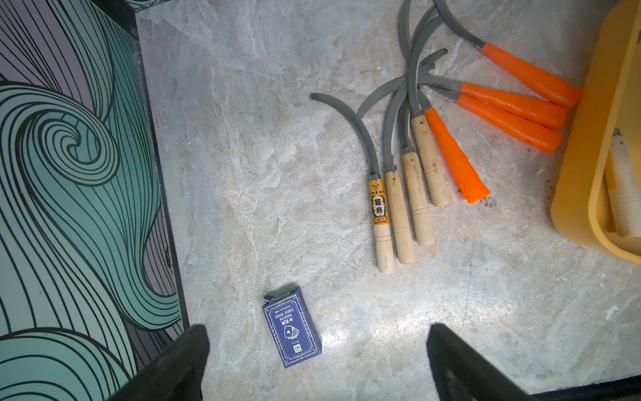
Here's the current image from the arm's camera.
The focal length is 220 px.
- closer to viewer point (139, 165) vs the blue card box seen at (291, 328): The blue card box seen at (291, 328)
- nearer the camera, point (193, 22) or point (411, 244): Point (411, 244)
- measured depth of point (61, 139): 11.5 inches
